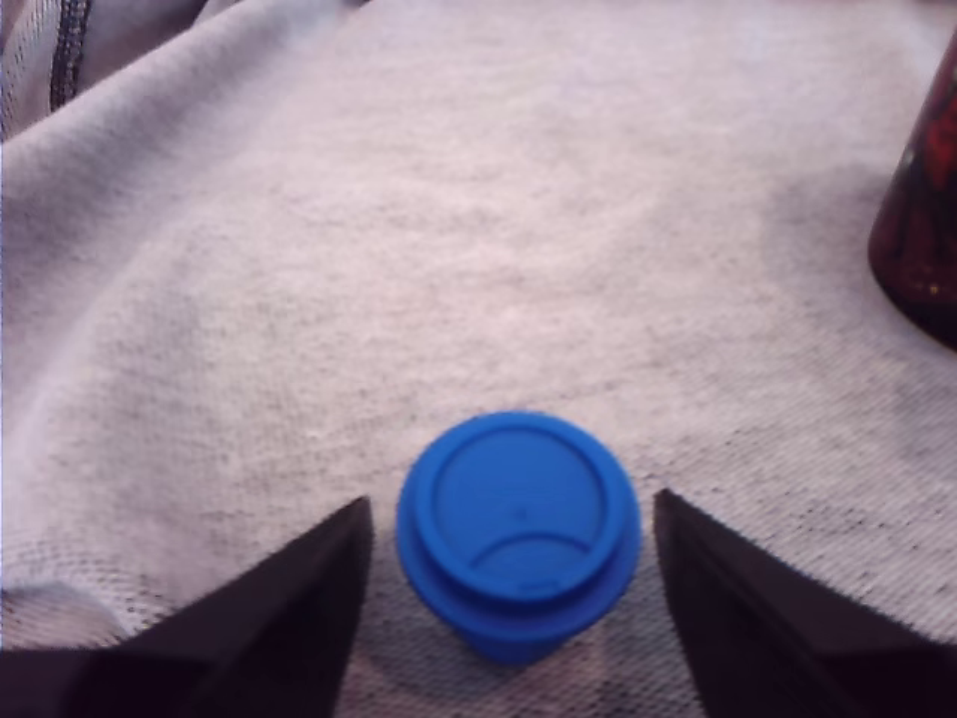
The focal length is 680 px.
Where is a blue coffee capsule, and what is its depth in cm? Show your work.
Pixel: (519, 533)
Edge pixels: (432, 442), (603, 613)
Apparent size = √((603 - 432)² + (613 - 442)²) = 242 px
Real size ≈ 3.4 cm
Distance = focal length × real size / apparent size = 680 × 3.4 / 242 = 9.6 cm
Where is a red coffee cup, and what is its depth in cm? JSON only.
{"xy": [920, 231], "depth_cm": 16.0}
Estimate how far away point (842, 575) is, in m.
0.127
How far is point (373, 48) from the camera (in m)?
0.250
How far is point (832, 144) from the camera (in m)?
0.215
